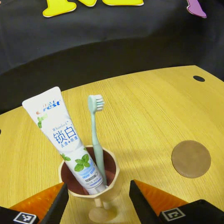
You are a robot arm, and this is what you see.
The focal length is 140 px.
how far away is the white toothpaste tube at (60, 131) from the camera in this shot
(Unit: cm) A rough figure will do. Just the number.
Answer:
13
Taking 30 cm as the threshold, is the round brown coaster at (191, 158) beyond it from the camera?
Answer:
No
Distance, the white toothpaste tube at (60, 131) to the round brown coaster at (191, 158) in cm? A rough figure will do. Just the number.
Answer:
24
How far from the wooden desk at (158, 112) is the pale green toothbrush at (98, 152) in cm? A rough figure will do. Just the number.
Answer:
22
How much farther off is the wooden desk at (158, 112) than the pale green toothbrush at (98, 152) in cm? A rough figure will do. Just the number.
Answer:
17
How far off is point (64, 59) from whoever took this picture in cm? A rough figure will do. Just the number.
Answer:
38
Check whether point (24, 207) lies at a greater depth than point (16, 151).
Answer:
No
Could you estimate how far point (74, 152) is from the camera in cm? A rough figure will do. Just the number.
Answer:
13
